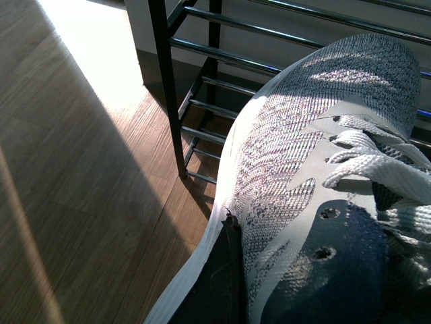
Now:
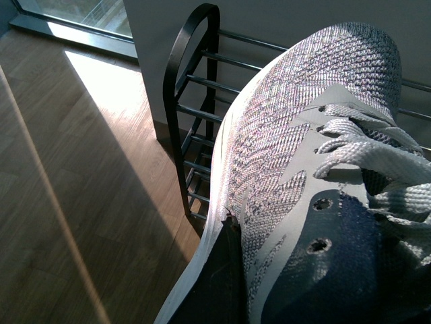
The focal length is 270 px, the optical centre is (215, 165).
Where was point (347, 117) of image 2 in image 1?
moved
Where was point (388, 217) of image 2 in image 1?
on the gripper
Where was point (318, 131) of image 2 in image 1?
moved
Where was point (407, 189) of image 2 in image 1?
moved
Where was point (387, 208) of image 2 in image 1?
on the gripper
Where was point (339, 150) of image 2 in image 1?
moved
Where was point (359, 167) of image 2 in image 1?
moved
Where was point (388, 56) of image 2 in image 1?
moved
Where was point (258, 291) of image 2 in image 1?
on the gripper
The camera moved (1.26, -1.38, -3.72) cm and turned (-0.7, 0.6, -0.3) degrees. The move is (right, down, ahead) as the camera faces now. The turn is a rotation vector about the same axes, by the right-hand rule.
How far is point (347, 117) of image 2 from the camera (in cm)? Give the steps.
In image 1: it moved, so can't triangulate
Estimated depth ≈ 10.7 cm
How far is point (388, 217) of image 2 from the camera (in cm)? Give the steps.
In image 1: it moves with the camera, so can't triangulate
Estimated depth ≈ 7.4 cm
